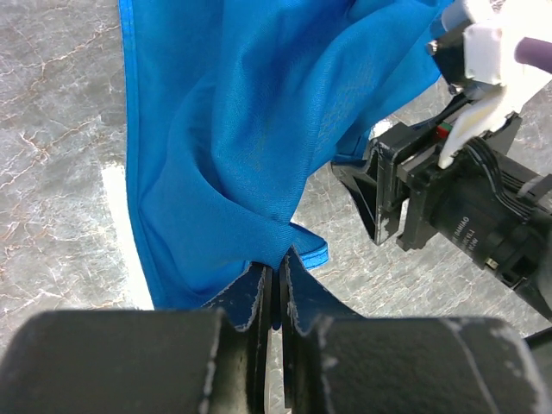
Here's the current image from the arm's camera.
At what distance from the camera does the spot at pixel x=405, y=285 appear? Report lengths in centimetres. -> 34.7 centimetres.
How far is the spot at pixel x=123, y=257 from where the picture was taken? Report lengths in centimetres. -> 25.5 centimetres.
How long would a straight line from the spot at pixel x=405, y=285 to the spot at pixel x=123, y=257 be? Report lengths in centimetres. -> 26.8 centimetres.
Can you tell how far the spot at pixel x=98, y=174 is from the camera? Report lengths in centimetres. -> 23.9 centimetres.
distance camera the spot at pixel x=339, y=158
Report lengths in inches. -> 11.2 inches.
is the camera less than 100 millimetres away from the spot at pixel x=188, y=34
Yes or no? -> No.
